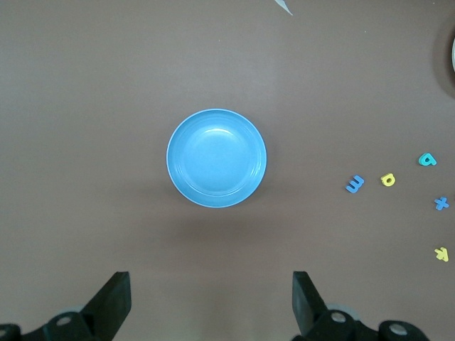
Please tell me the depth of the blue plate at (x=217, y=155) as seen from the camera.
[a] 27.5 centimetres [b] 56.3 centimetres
[b] 56.3 centimetres
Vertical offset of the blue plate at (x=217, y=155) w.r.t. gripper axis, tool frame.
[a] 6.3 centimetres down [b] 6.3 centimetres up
[b] 6.3 centimetres up
